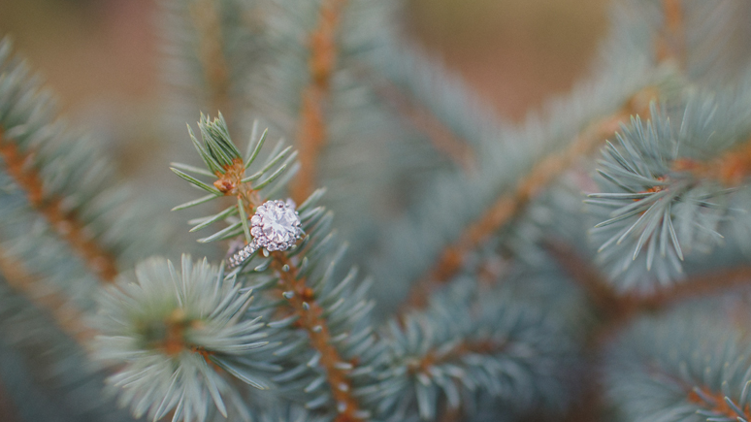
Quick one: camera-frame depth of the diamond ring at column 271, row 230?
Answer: 0.146 m
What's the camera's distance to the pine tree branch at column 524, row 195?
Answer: 0.220 m
